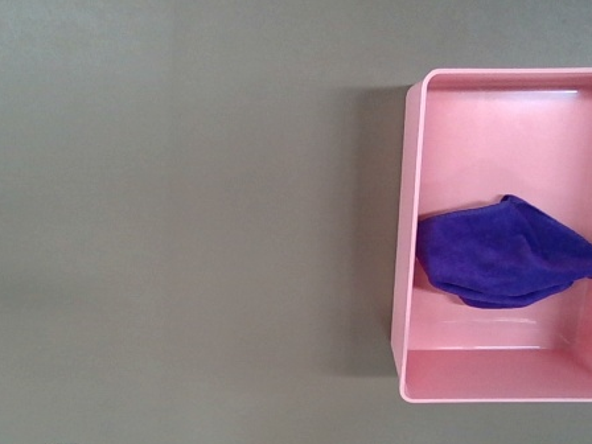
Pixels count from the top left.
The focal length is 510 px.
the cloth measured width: 11.9 cm
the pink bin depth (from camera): 47.9 cm
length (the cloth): 17.3 cm
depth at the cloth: 54.2 cm
